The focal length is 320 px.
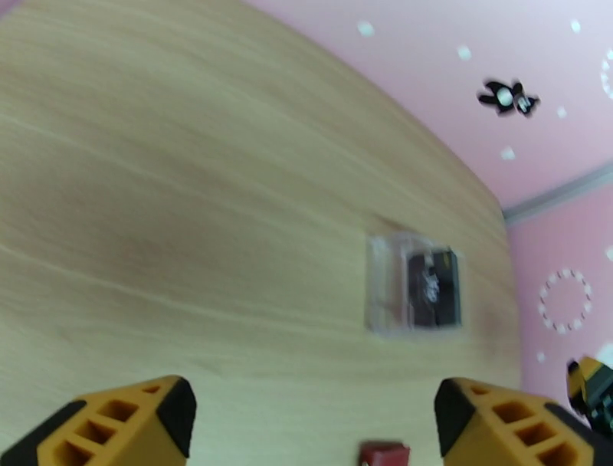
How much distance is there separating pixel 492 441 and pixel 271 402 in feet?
0.68

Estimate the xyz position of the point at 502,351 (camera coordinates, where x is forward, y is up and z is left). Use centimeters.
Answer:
(53.8, -22.7, -39.5)

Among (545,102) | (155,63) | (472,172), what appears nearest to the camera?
(155,63)

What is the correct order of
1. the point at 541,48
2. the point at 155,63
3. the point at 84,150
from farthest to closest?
the point at 541,48 > the point at 155,63 > the point at 84,150

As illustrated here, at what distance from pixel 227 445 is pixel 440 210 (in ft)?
1.53

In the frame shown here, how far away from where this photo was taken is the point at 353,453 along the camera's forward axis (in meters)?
0.26

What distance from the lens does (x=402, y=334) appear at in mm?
352

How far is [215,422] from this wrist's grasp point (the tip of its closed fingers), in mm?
153

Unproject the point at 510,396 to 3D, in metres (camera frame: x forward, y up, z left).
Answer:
(0.070, -0.045, -0.058)

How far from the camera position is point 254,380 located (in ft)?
0.75

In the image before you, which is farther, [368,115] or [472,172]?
[472,172]

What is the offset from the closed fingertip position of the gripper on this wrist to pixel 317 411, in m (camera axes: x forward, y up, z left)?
(0.163, -0.100, -0.005)

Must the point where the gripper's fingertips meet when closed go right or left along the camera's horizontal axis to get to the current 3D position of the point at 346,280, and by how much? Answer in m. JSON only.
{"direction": "right", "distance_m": 0.035}

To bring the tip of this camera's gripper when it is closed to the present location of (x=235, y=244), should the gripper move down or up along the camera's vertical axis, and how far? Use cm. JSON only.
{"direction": "up", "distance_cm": 4.5}

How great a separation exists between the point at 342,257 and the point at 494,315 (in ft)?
1.38

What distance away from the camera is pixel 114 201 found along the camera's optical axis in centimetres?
20.2

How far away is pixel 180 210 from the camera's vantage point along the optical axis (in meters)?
0.23

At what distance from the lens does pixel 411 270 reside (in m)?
0.36

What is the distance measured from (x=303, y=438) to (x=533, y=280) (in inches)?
31.26

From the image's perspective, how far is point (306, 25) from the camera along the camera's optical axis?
0.42m

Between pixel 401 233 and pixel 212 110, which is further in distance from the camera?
pixel 401 233

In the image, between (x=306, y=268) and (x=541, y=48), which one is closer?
(x=306, y=268)

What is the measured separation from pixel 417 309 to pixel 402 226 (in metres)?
0.12

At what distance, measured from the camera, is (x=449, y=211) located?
52.9 cm

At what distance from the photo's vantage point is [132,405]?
0.07 meters

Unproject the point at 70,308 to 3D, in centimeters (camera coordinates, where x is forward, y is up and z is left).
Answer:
(16.1, -4.4, 15.5)

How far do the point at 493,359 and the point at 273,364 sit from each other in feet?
1.55
